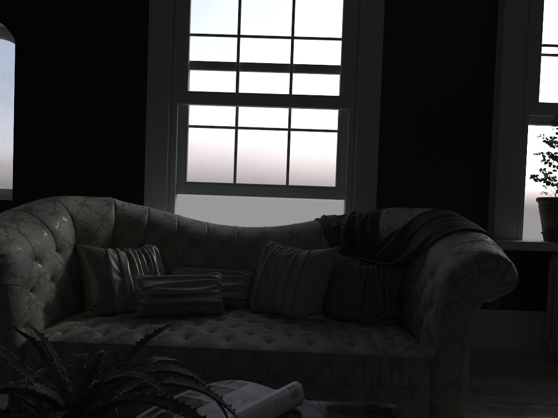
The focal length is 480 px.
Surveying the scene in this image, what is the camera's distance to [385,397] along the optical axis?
2.31m

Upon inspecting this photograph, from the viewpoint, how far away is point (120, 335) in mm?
2425

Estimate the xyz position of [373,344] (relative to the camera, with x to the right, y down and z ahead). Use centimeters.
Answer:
(47, 63, 242)

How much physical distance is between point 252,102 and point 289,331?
1976 millimetres

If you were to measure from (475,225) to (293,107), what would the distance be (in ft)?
5.79

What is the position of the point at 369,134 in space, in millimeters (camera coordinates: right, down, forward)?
(712, -664, 3793)

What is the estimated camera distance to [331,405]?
1374 millimetres

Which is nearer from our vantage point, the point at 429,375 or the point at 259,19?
the point at 429,375

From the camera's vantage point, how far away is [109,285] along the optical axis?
9.28 feet

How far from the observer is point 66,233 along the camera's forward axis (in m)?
2.90

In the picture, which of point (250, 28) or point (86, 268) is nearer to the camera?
point (86, 268)

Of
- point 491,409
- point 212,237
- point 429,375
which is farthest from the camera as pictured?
point 212,237

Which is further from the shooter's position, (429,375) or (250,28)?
(250,28)

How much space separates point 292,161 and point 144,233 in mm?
1343

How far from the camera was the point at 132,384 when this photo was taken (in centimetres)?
235

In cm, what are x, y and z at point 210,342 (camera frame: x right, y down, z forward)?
(-34, 61, 239)

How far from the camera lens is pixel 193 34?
384cm

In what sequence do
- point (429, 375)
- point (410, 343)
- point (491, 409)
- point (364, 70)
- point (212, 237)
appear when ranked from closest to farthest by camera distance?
point (429, 375) < point (410, 343) < point (491, 409) < point (212, 237) < point (364, 70)

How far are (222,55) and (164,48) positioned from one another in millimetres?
448

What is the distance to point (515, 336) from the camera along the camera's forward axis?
393cm

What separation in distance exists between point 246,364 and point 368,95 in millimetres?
2375

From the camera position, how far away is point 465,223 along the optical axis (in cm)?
270

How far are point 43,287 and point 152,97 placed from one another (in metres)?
1.82
